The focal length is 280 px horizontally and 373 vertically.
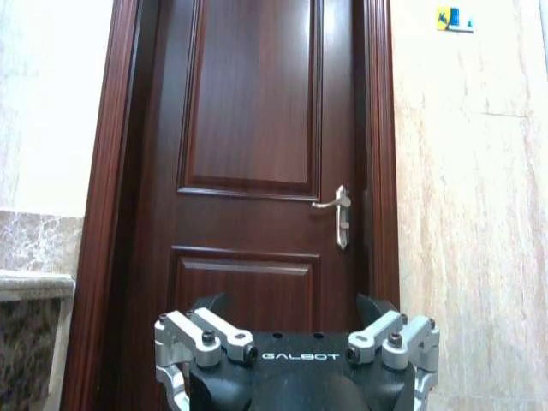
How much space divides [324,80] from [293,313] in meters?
0.567

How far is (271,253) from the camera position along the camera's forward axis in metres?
0.834

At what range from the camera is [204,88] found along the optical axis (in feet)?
2.959

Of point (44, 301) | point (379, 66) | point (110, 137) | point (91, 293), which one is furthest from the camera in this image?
point (379, 66)

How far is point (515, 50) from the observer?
832 millimetres

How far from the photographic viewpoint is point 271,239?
2.755 ft

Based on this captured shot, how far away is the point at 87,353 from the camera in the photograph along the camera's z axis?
2.182 ft

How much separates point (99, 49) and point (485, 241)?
1.156 m

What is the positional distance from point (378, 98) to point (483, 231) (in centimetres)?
39.6

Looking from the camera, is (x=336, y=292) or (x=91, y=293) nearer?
(x=91, y=293)

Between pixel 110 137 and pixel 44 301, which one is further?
pixel 110 137

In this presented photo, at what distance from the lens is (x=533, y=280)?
74.3 cm

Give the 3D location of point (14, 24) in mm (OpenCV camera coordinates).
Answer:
(-745, -395, 794)

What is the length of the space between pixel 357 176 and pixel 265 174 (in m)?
0.286

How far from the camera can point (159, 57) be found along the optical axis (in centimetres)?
91.1

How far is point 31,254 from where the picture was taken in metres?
0.691

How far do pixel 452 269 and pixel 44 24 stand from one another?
125.3 centimetres

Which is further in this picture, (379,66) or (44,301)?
(379,66)

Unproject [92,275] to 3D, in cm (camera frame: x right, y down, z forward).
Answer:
(-46.2, 12.1, 69.1)

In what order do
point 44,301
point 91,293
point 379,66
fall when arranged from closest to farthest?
point 44,301 < point 91,293 < point 379,66

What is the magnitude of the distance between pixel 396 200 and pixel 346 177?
0.551ft

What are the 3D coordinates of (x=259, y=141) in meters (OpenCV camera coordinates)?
(-0.057, -0.162, 0.883)

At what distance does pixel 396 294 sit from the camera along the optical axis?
71.7 centimetres
